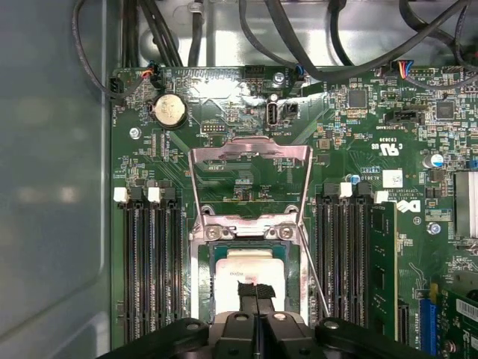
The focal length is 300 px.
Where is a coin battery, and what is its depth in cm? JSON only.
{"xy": [168, 110], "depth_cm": 18.9}
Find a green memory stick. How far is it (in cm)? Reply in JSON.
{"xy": [382, 262], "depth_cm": 17.2}
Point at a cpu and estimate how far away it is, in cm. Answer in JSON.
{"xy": [246, 265], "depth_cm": 18.3}
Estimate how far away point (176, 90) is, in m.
0.196
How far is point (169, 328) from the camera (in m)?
0.096
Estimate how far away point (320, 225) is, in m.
0.192
